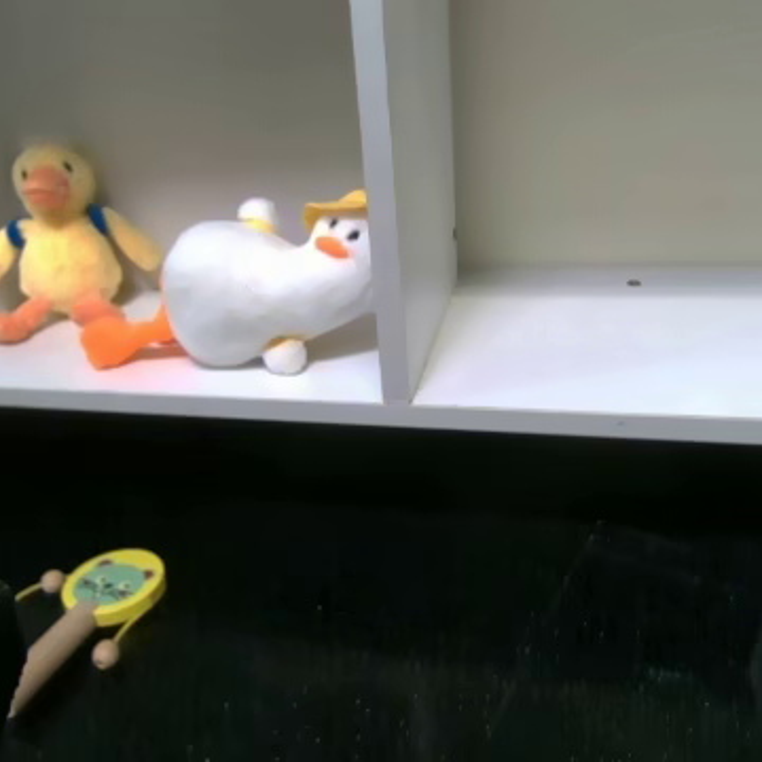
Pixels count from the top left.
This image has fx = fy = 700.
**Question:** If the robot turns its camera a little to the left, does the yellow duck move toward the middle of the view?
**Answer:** yes

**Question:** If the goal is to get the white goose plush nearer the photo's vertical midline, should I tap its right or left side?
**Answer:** left

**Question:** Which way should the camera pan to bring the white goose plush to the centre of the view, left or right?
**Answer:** left

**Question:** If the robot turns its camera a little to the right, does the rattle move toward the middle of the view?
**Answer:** no

